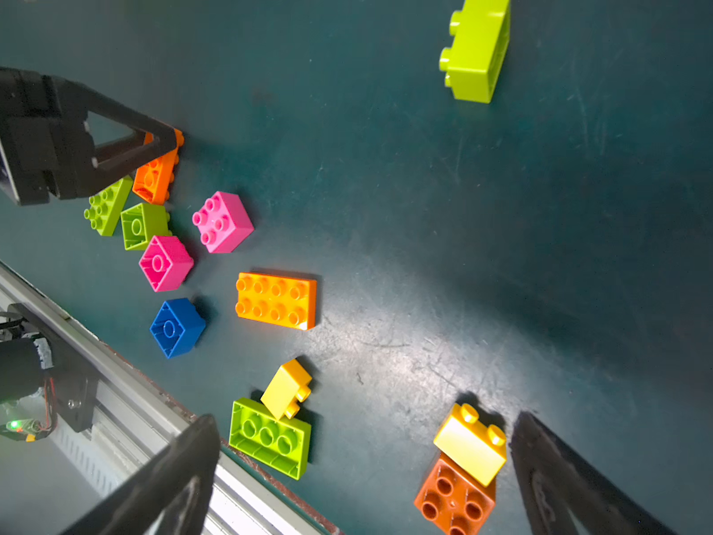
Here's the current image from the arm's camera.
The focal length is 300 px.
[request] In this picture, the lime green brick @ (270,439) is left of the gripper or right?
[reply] Left.
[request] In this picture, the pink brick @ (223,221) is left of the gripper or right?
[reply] Left.
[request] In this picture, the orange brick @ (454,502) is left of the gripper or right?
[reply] Right.
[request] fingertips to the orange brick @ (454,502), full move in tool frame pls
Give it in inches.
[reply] Right by 1.9 inches, then down by 3.5 inches, then forward by 1.0 inches.
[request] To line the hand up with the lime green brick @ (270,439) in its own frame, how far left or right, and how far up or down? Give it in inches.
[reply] Left by 2.7 inches, then down by 4.8 inches.
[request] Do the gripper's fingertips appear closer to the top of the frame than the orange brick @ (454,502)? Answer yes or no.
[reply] Yes.
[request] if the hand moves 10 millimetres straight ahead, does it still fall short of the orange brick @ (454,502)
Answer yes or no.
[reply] Yes.
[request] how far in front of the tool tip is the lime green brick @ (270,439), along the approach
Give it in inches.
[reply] Roughly 3.2 inches.
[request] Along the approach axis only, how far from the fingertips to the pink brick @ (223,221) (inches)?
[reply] Roughly 5.7 inches.
